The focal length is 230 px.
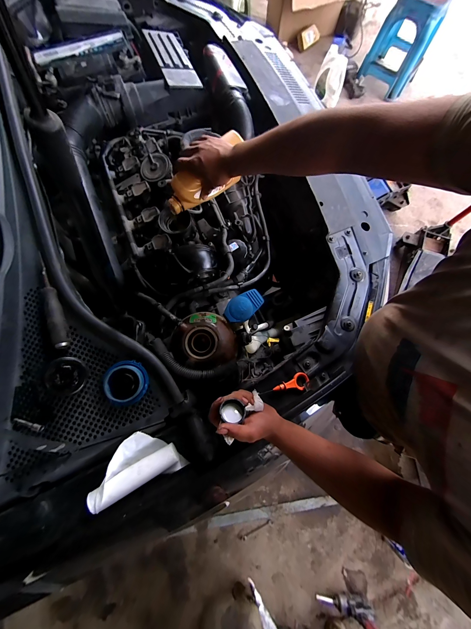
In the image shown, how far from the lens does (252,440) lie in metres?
0.359

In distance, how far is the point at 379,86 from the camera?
64.49 inches

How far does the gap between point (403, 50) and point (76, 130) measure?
246.3 centimetres

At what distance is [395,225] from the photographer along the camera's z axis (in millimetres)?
1503

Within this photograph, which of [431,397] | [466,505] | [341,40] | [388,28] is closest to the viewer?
[466,505]

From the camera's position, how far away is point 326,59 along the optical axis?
150.7cm

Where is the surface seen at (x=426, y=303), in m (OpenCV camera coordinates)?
(0.241, -0.014, 0.284)

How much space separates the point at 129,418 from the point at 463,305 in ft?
1.678

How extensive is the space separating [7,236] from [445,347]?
71.5 cm

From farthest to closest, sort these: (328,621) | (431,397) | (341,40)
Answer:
(341,40), (328,621), (431,397)

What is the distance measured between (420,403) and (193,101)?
0.969 metres

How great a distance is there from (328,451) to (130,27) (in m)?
1.303

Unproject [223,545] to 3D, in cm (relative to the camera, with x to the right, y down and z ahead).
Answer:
(-6.0, 116.4, 113.6)

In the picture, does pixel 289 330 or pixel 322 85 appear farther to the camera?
pixel 322 85

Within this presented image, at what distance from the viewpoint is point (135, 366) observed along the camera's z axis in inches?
16.53

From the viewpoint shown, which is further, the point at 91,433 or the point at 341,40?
the point at 341,40

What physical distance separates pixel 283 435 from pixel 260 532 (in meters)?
1.186

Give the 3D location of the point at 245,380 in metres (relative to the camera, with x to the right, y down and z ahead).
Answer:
(0.023, 0.146, 0.502)

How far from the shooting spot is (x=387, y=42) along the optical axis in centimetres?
163.9

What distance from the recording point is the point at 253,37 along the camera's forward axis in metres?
0.799

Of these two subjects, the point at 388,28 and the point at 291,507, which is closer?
the point at 291,507

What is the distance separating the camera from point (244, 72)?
0.701 metres

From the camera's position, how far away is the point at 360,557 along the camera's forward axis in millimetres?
1127
